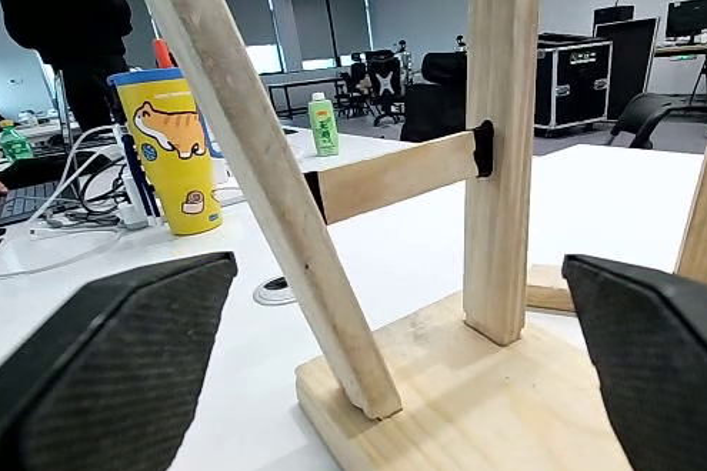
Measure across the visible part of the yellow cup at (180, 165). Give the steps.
True size ≈ 21.0 cm
Edges: (143, 70), (206, 230)
Size in pixels = √((206 − 143)² + (230 − 70)²) = 172 px
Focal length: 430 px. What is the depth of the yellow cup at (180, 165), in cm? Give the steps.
Distance = focal length × true size / size in pixels = 430 × 21.0 / 172 = 52.5 cm
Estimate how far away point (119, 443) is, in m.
0.061
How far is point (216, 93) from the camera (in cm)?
14.9
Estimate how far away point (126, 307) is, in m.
0.064
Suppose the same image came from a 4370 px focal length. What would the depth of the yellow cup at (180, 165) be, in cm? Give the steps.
Distance = focal length × true size / size in pixels = 4370 × 21.0 / 172 = 533.5 cm
